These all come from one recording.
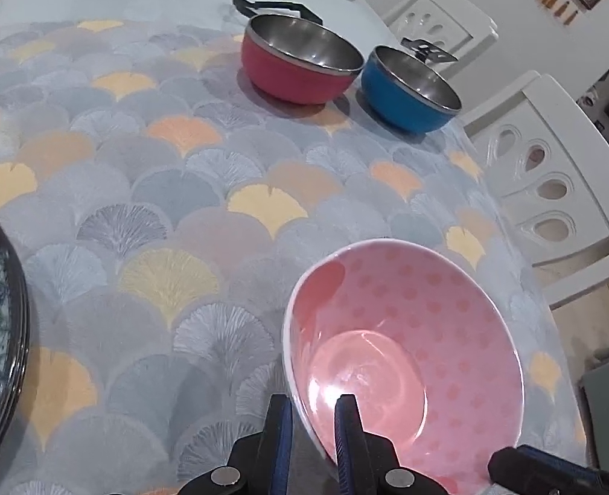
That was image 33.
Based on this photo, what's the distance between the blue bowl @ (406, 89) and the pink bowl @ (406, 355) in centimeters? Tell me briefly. About 26.9 cm.
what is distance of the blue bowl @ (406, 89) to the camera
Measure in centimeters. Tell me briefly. 34.2 cm, roughly.
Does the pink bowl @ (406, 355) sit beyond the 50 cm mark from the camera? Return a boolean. false
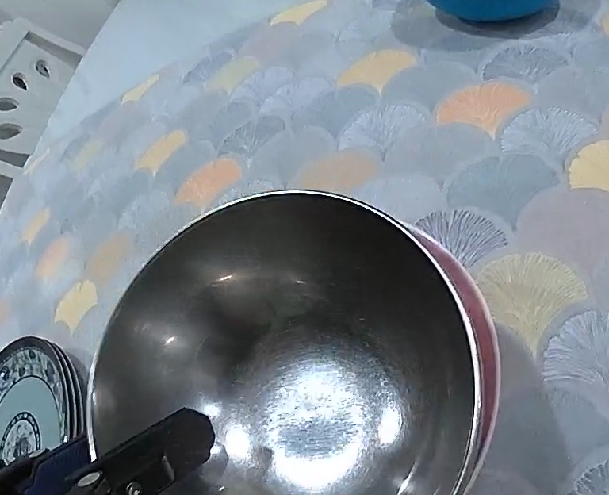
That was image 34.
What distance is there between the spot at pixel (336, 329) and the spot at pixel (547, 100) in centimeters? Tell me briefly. About 19.9 cm.
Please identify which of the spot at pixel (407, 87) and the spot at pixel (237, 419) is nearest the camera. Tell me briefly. The spot at pixel (237, 419) is closest.
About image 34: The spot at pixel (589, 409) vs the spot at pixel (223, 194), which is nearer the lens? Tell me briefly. The nearer one is the spot at pixel (589, 409).
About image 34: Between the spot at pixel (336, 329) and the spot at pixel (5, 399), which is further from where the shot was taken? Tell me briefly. The spot at pixel (5, 399) is deeper.
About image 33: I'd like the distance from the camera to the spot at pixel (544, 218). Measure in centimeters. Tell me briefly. Its depth is about 44.3 cm.
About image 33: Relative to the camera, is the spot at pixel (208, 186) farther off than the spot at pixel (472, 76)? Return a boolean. false
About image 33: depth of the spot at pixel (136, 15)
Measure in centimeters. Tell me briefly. I'd say 38.1 cm.
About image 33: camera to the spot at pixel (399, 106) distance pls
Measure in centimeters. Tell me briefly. 36.0 cm or so.
